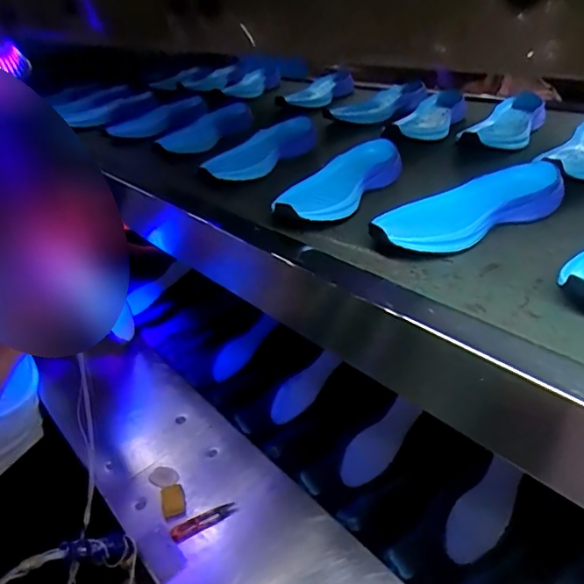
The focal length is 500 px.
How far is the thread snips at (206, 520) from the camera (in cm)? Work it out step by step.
Edges: (171, 537), (235, 505)
Physical size ~ 10.9 cm
Size in the image = sqrt((235 - 171)**2 + (537 - 505)**2) = 72 px
Depth = focal length * physical size / size in the image = 500 * 10.9 / 72 = 75.7 cm
